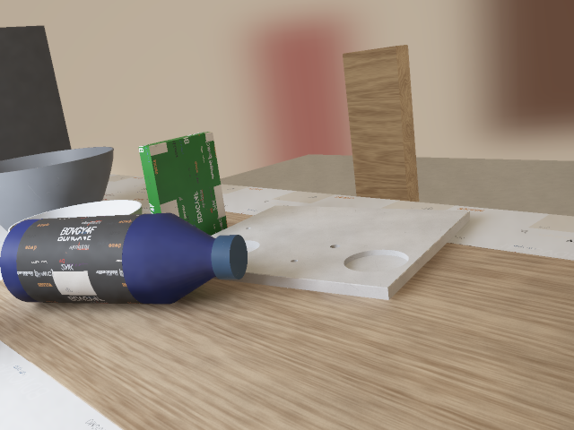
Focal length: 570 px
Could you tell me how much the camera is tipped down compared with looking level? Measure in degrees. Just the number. 14
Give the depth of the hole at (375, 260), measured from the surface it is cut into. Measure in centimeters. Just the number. 0.4
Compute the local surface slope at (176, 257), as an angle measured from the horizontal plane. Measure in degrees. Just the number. 72
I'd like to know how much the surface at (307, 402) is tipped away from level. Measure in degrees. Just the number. 0
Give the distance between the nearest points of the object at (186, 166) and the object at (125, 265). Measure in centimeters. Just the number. 6.8
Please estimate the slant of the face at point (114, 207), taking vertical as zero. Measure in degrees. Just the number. 13
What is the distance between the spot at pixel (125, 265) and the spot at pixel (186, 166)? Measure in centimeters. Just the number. 17.4
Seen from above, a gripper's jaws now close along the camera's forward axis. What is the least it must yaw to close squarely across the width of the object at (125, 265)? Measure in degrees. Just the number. 18
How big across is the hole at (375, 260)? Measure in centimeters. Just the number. 4.6
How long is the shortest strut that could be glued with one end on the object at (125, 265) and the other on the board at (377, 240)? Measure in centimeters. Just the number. 1.7
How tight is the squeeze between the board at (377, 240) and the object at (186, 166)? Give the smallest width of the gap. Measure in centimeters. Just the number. 1.5
